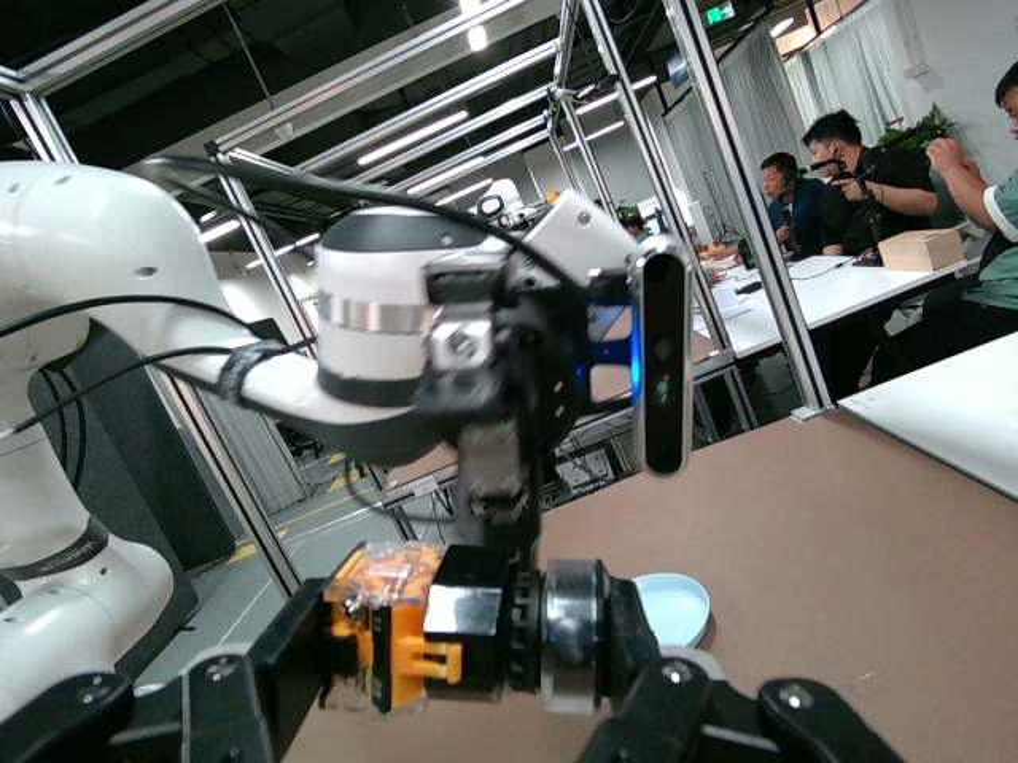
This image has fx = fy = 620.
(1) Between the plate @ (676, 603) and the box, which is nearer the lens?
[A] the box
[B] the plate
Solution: B
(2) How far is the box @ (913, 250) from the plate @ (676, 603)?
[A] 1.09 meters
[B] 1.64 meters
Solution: B
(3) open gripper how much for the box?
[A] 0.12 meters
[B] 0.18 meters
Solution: A
